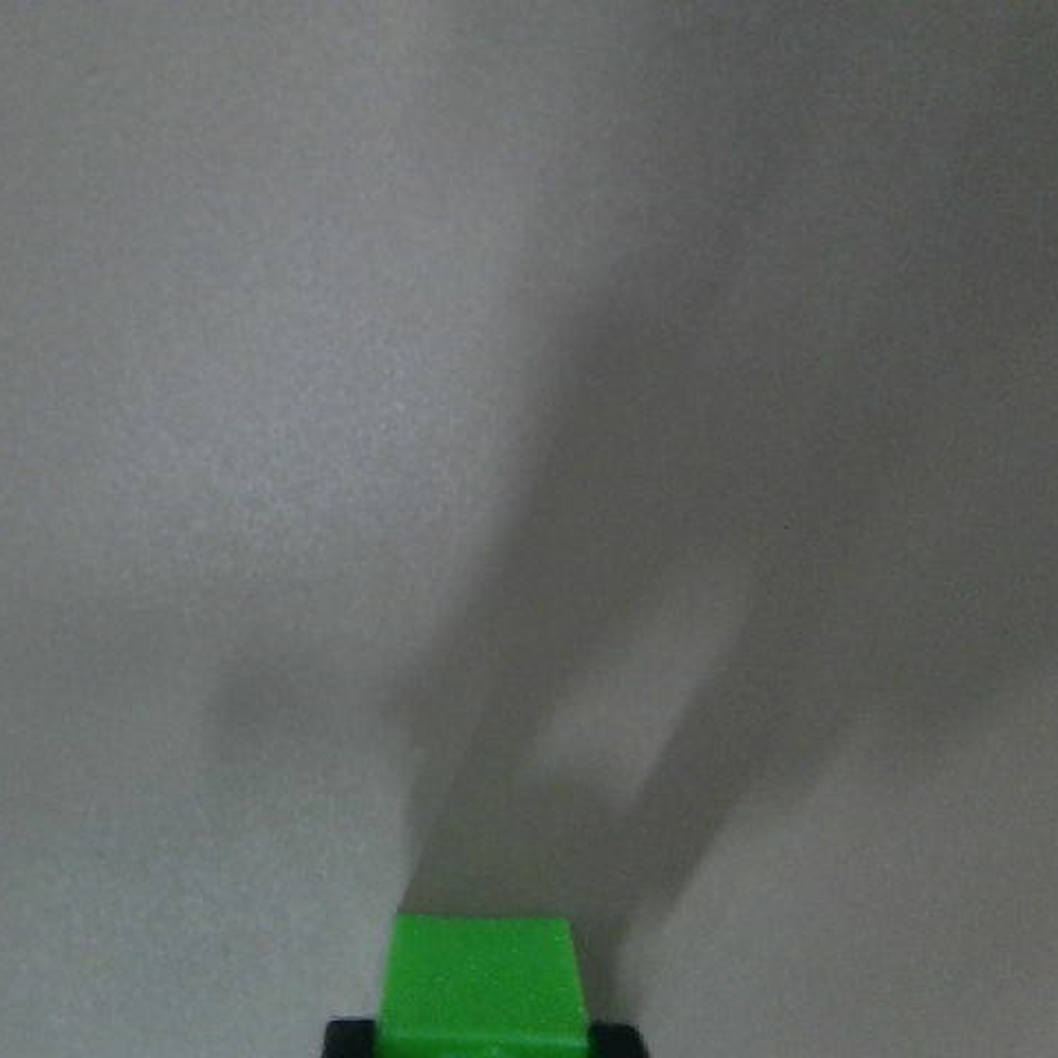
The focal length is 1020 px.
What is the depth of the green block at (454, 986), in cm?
16.1
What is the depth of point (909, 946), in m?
0.18
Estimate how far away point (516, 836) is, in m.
0.18
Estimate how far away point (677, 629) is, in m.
0.17
